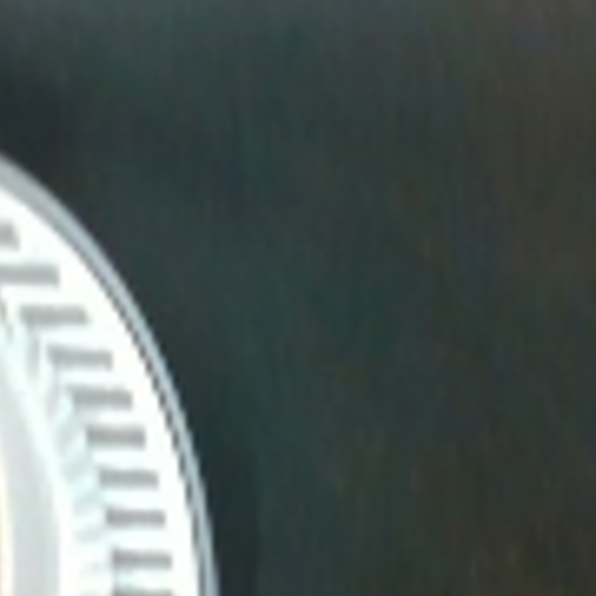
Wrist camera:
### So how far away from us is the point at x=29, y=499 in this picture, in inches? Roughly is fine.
12

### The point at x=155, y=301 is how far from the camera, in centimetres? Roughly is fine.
38

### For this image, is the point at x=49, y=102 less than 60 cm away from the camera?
yes

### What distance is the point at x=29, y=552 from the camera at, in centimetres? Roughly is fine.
28

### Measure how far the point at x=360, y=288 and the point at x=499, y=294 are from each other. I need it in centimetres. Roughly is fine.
3

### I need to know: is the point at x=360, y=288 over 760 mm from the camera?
no

